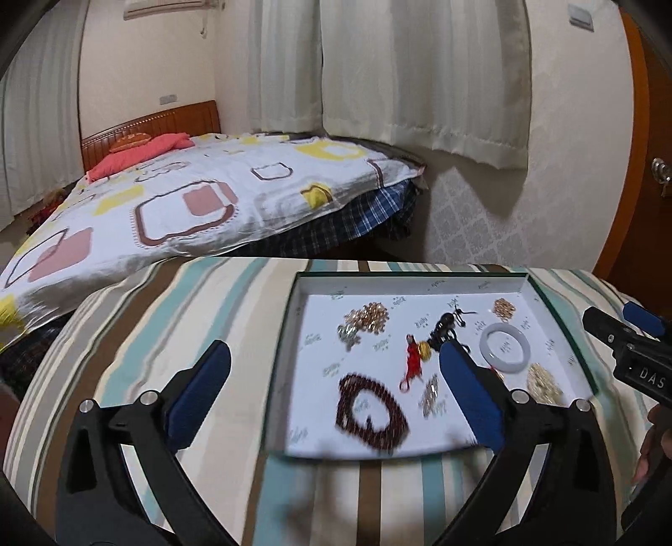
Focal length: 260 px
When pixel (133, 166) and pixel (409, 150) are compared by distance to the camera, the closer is pixel (409, 150).
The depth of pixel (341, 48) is 28.7 inches.
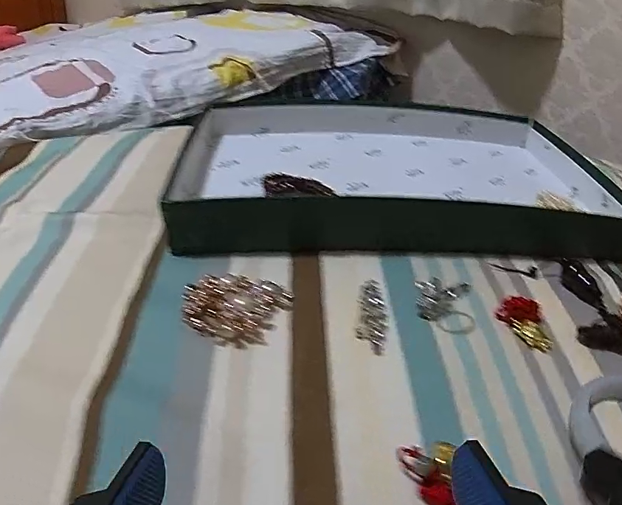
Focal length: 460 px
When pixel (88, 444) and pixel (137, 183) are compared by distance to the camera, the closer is pixel (88, 444).
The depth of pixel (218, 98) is 28.5 inches.
